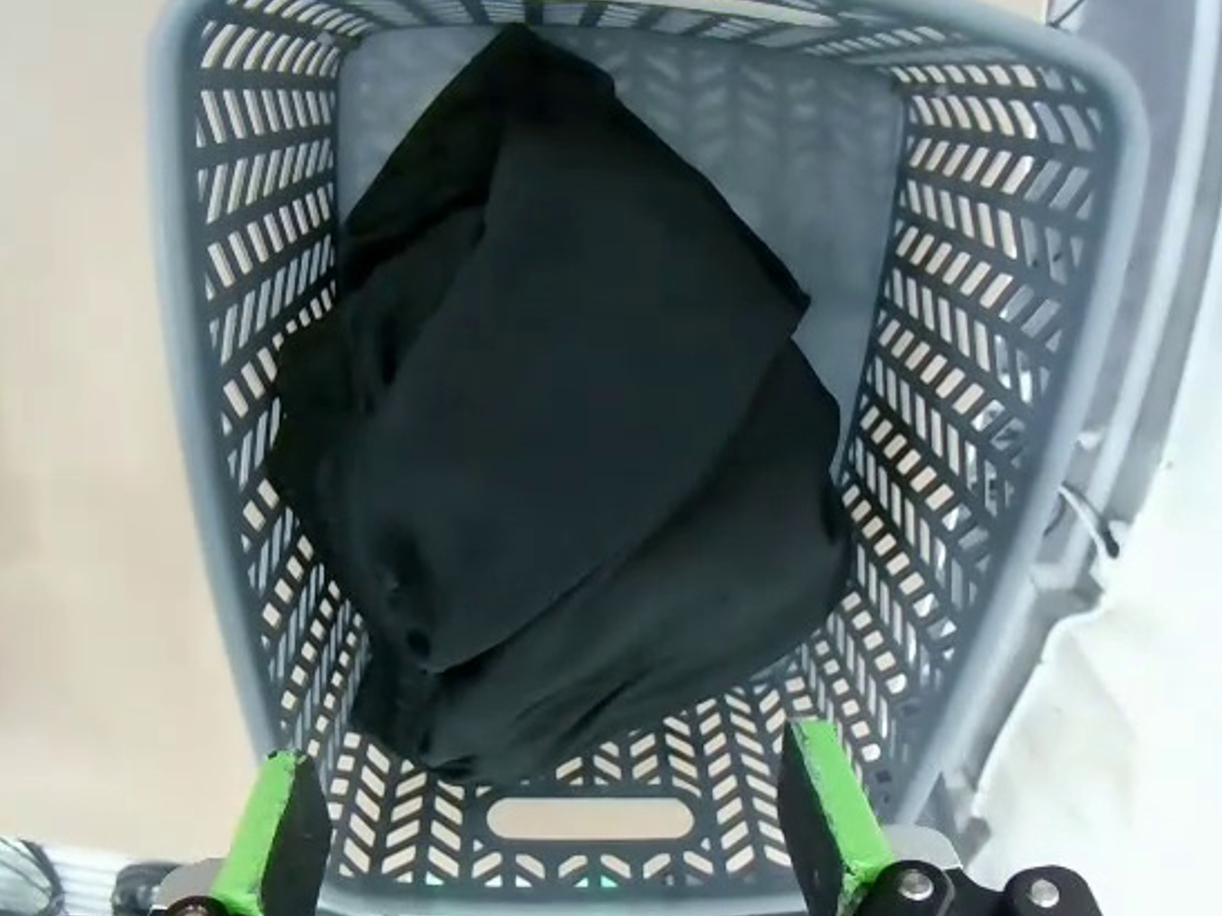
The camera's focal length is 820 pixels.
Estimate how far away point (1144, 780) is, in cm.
120.9
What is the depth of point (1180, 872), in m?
1.08
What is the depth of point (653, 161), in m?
0.20
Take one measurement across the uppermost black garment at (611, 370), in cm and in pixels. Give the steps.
Real size ≈ 15.4 cm
Edge pixels: (275, 481), (803, 308)
Size in the image = √((803 − 275)² + (481 − 308)²) = 556 px
